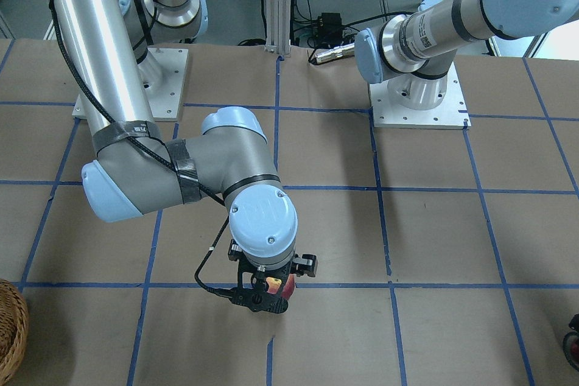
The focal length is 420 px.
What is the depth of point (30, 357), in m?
0.77
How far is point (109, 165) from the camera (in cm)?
48.7
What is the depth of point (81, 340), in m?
0.78
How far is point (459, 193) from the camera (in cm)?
98.7
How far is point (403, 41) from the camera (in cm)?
82.4
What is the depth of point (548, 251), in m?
0.92
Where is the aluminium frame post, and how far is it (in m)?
(277, 13), 1.092 m
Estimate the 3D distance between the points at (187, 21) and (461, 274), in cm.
79.8
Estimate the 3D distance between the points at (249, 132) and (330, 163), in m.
0.50
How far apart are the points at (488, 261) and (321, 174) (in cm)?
41.3
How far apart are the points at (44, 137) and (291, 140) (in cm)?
59.1
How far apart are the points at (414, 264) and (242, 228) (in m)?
0.52
